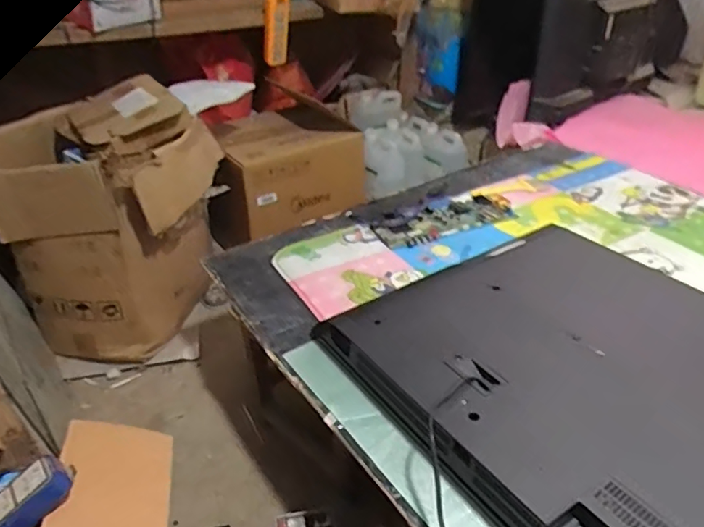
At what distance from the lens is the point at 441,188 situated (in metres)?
1.259

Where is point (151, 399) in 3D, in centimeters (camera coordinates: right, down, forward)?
(-40.4, 27.6, 110.9)

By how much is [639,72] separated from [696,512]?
1.598m

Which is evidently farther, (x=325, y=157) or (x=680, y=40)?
(x=680, y=40)

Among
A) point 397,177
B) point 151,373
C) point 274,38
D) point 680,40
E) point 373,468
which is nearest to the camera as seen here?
point 373,468

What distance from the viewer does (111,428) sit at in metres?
0.707

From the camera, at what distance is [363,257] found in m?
1.039

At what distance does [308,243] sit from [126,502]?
597 millimetres

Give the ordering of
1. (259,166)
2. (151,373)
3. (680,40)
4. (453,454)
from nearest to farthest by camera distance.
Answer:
(453,454) → (151,373) → (259,166) → (680,40)

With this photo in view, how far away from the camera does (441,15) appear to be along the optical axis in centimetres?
174.0

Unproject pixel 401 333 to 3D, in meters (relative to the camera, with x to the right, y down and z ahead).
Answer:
(0.068, 0.097, 0.773)

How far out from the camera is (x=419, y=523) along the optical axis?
0.607 meters

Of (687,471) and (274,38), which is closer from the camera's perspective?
(687,471)

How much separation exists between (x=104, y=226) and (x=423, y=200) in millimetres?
650

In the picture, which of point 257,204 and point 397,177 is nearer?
point 257,204

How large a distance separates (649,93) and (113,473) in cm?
208.8

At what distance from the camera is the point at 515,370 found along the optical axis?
29.36 inches

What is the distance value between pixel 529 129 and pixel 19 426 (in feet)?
4.681

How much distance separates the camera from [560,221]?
1132mm

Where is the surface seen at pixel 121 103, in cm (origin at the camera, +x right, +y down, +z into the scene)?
(-46.5, -32.3, 110.7)

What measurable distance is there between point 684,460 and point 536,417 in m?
0.174

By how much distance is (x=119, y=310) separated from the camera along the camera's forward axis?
43.06 inches

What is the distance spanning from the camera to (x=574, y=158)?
1402 millimetres
